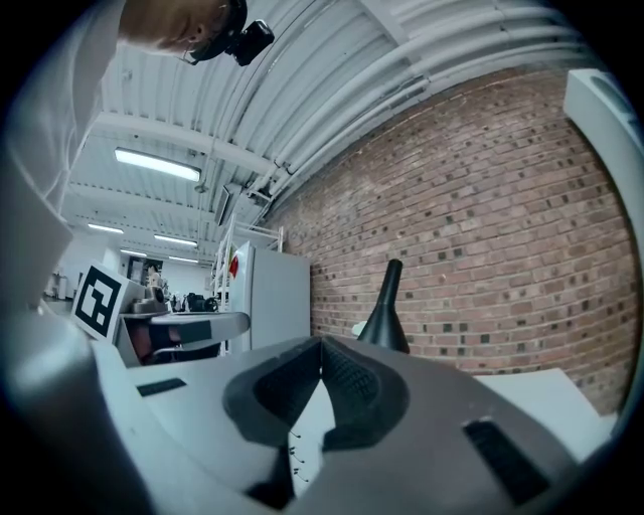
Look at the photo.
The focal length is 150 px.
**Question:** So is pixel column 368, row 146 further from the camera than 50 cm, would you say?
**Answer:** yes

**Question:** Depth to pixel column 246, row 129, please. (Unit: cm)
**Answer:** Estimated at 128.1 cm.

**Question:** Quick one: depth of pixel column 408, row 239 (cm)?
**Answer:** It's 78.3 cm away.

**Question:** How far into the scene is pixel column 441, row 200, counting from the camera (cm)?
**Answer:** It's about 66.3 cm away.

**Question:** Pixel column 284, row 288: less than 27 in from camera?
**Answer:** no

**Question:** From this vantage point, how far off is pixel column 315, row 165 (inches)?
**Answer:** Its depth is about 60.7 in.

